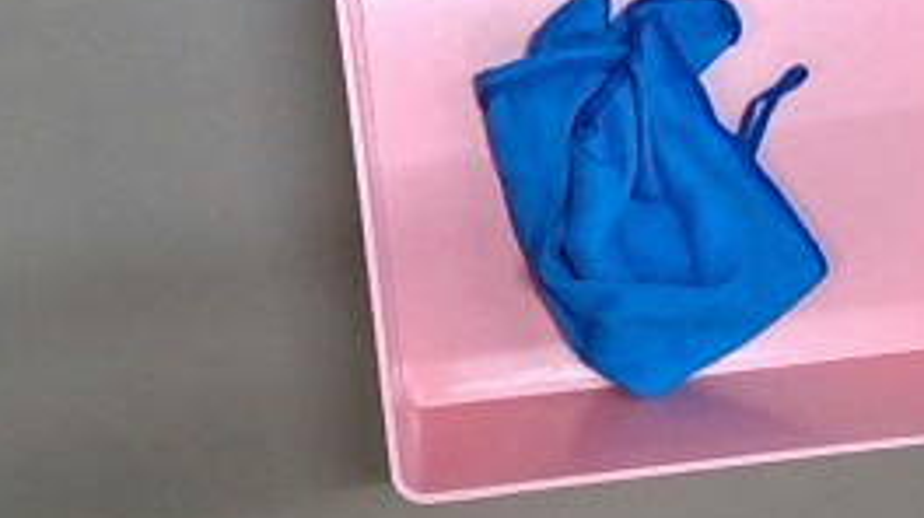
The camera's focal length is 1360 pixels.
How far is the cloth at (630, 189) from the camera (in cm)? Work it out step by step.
Real size ≈ 12.4 cm
Edge pixels: (519, 238), (763, 131)
Size in pixels = √((763 − 519)² + (238 − 131)²) = 266 px
Depth = focal length × real size ÷ size in pixels = 1360 × 12.4 ÷ 266 = 63.4 cm
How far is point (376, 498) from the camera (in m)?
0.660
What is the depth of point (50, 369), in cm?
64.8
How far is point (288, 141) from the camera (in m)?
0.631
